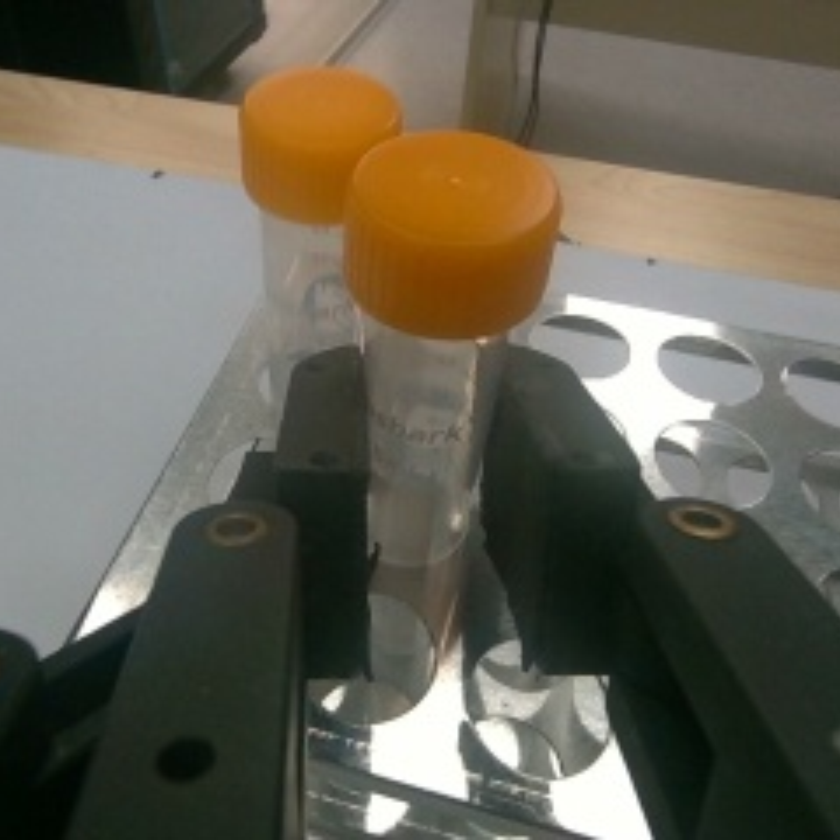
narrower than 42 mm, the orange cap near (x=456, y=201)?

yes

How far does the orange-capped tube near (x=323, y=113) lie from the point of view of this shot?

about 93 mm

